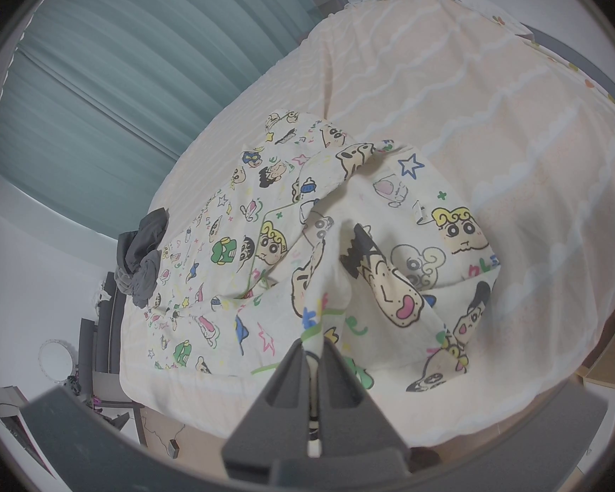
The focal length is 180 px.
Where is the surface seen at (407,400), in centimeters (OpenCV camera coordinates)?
(7.2, 11.2, 9.9)

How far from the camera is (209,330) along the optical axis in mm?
219

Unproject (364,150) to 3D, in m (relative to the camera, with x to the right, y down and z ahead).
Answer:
(0.055, -0.091, 0.159)

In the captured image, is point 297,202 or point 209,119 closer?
point 297,202

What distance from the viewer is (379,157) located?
0.557 ft

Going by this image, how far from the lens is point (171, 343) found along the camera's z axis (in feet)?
0.808

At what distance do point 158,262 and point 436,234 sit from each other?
2.195ft

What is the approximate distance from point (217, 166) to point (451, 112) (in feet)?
1.759

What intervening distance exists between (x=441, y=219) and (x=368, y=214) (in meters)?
0.063

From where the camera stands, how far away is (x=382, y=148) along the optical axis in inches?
6.12

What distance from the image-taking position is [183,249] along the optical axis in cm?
38.9

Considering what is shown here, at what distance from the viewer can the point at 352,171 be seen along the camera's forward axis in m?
0.166

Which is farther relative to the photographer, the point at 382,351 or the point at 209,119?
the point at 209,119

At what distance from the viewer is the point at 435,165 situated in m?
0.142

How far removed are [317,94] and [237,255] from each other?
329 millimetres

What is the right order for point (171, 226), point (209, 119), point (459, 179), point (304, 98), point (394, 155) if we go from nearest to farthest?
point (459, 179) < point (394, 155) < point (304, 98) < point (171, 226) < point (209, 119)

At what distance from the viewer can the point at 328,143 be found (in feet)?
0.709

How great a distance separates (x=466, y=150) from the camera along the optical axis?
0.126 meters

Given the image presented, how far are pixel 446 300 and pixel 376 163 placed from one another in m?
0.145

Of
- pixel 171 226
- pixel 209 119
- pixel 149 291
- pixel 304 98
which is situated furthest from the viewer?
pixel 209 119

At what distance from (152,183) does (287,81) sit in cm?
177.4

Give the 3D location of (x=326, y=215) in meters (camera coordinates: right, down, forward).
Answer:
(0.021, -0.033, 0.195)
